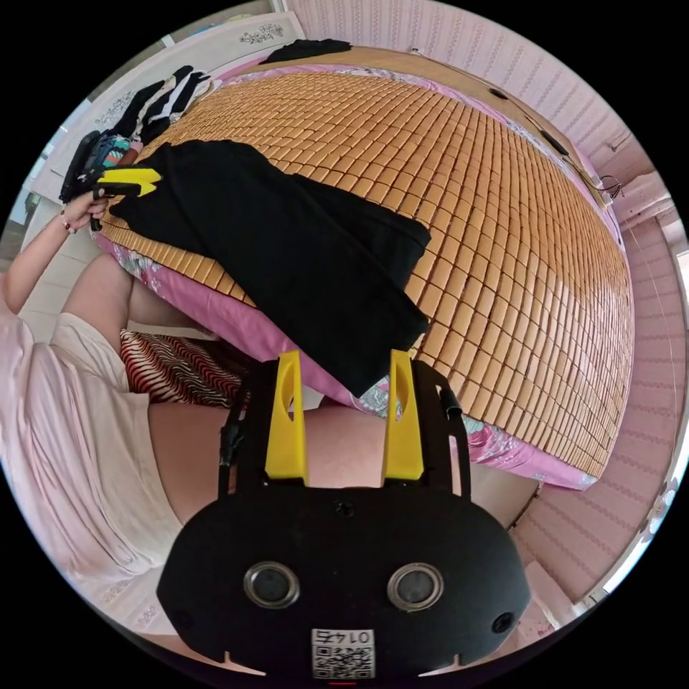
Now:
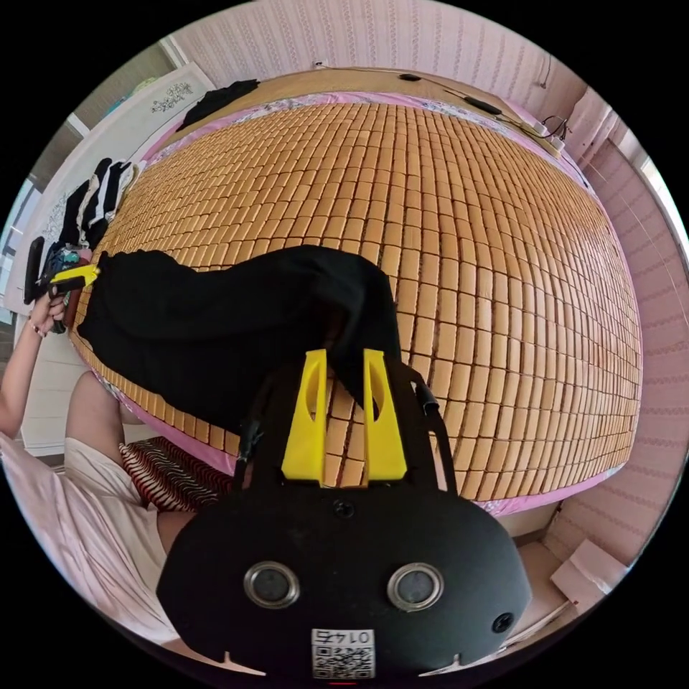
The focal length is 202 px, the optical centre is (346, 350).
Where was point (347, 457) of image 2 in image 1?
[421, 352]
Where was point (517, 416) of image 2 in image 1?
[540, 368]
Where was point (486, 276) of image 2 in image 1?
[535, 260]
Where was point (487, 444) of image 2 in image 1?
[520, 380]
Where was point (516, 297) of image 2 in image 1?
[551, 283]
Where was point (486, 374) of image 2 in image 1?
[526, 323]
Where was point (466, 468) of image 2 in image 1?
[503, 395]
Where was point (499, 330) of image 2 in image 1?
[538, 298]
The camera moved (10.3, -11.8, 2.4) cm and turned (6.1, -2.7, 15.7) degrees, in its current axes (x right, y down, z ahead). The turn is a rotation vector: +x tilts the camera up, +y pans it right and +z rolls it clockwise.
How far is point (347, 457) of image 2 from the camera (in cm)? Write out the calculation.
In image 1: (421, 352)
Lens distortion: too large to triangulate
Depth ~ 20.8 cm
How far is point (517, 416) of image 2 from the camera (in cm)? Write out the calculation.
In image 1: (540, 368)
Lens distortion: too large to triangulate
Depth ~ 19.4 cm
